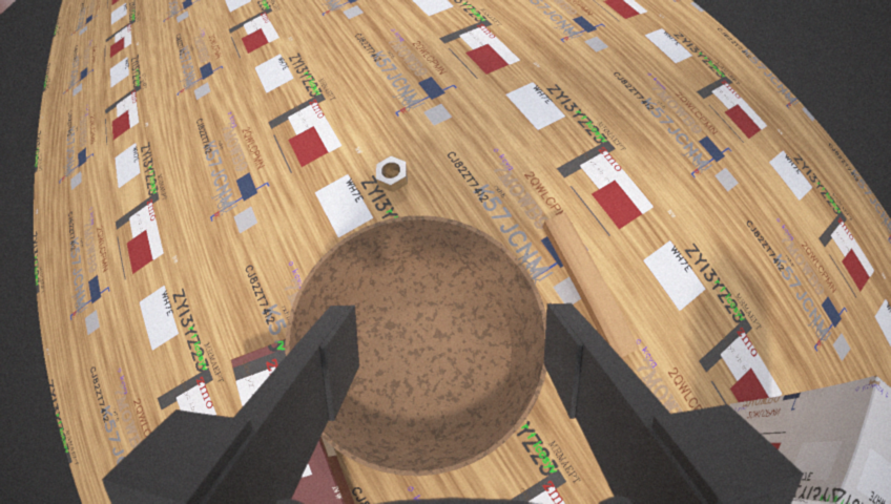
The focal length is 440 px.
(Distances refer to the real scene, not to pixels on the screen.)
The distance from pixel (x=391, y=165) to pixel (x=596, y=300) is 0.156m.
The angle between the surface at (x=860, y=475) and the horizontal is 0°.
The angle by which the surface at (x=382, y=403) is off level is 0°.
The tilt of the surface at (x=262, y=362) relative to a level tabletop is 0°.
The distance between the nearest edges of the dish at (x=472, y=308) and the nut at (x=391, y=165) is 0.046m.
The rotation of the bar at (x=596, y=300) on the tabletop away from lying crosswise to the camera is 67°.
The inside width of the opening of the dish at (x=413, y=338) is 0.128m.
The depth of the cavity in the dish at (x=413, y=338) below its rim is 0.033m.
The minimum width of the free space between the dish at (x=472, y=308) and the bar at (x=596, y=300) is 0.040m.
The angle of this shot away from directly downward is 22°.
